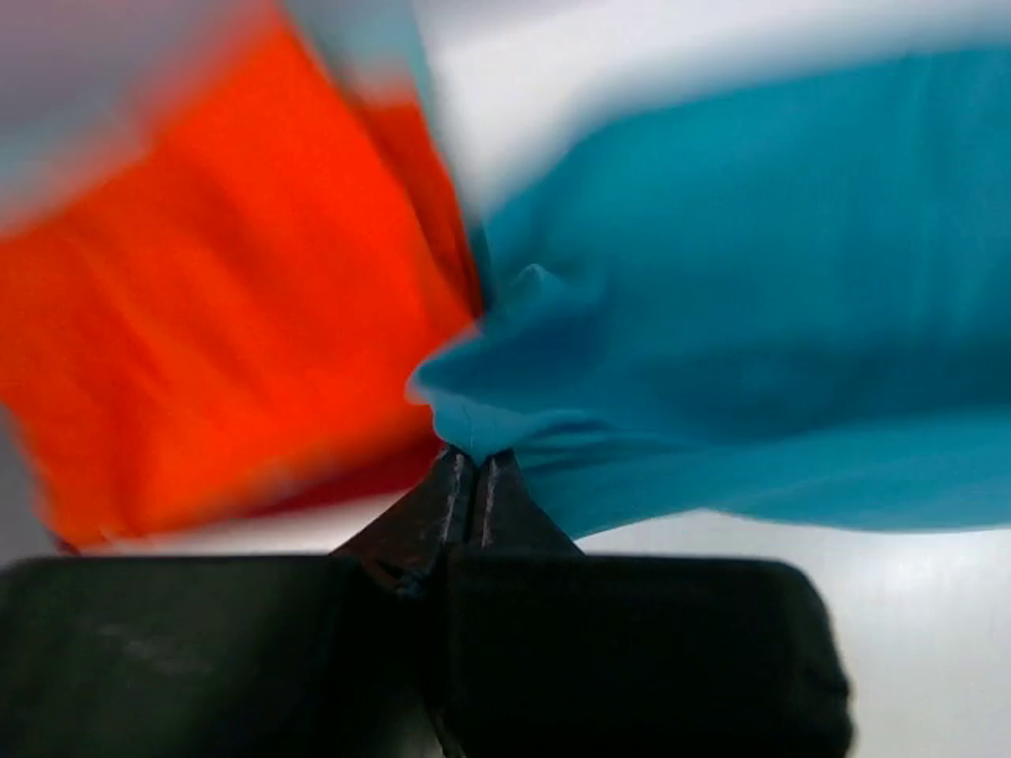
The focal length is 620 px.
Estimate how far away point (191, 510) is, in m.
0.294
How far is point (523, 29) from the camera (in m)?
0.349
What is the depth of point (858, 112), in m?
0.328
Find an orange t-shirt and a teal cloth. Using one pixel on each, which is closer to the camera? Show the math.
Orange t-shirt: at (223, 316), depth ~ 26.8 cm
Teal cloth: at (749, 292), depth ~ 33.0 cm
Depths: 26.8 < 33.0
Closer to the camera: orange t-shirt
